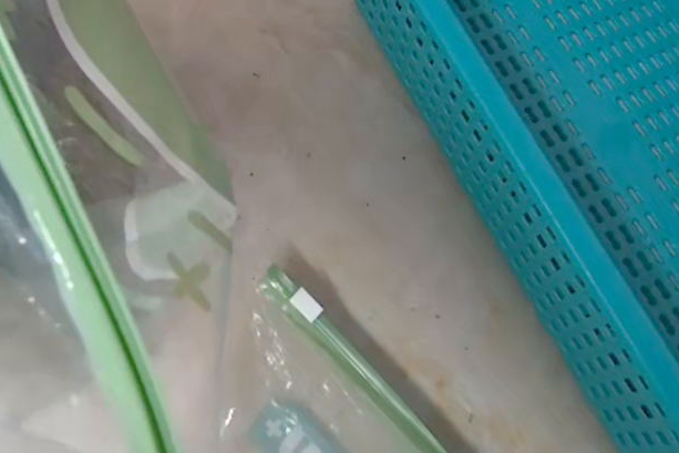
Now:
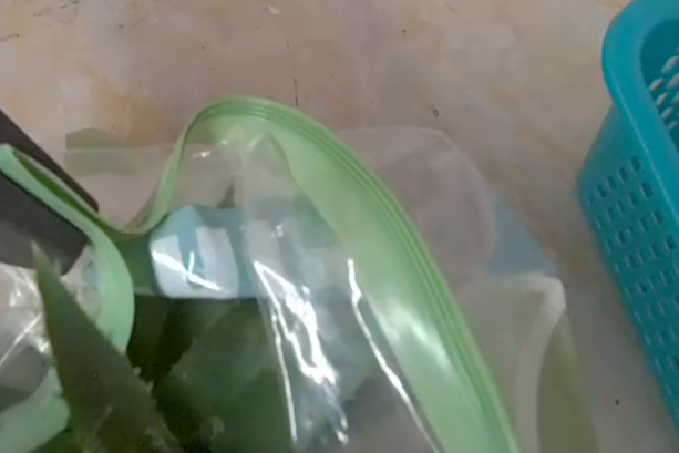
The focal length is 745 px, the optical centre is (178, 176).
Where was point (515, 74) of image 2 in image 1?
out of view
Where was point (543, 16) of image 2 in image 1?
out of view
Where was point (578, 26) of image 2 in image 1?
out of view
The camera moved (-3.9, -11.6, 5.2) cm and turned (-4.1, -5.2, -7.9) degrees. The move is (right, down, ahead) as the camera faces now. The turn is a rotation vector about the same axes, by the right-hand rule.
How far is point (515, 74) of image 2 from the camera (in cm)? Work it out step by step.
In image 1: out of view, so can't triangulate
Estimated depth ≈ 39.9 cm
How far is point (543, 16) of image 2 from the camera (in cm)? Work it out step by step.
In image 1: out of view, so can't triangulate
Estimated depth ≈ 41.2 cm
